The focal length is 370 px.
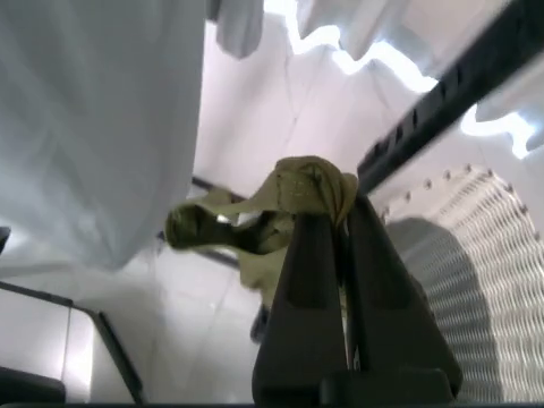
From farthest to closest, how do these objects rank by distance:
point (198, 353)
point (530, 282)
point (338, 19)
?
1. point (338, 19)
2. point (198, 353)
3. point (530, 282)

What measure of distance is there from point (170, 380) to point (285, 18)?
0.992m

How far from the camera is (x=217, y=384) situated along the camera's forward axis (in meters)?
0.768

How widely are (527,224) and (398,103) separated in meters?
0.669

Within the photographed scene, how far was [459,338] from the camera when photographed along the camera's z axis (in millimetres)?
644

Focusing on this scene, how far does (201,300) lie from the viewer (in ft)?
2.665

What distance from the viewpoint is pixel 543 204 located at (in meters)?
1.083

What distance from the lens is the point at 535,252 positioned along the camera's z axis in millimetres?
485

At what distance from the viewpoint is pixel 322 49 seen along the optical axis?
107.9 cm

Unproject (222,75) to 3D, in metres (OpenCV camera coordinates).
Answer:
(-0.129, -0.341, 0.990)

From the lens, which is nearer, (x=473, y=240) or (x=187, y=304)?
(x=473, y=240)

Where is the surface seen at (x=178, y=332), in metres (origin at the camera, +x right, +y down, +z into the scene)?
(-0.194, 0.270, 0.785)

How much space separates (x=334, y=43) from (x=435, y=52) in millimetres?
297

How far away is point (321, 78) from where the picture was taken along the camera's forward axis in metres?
1.046

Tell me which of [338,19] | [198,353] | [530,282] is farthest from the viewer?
[338,19]

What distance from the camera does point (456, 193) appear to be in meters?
0.562

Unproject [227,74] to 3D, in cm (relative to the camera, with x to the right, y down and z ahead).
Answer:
(-11.7, -34.6, 99.3)

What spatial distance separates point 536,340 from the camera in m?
0.482

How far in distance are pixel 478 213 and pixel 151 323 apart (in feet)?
2.172

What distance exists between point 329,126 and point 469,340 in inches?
24.59

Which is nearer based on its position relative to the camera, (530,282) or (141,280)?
(530,282)

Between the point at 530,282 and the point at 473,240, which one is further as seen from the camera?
the point at 473,240

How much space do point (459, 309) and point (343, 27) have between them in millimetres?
809
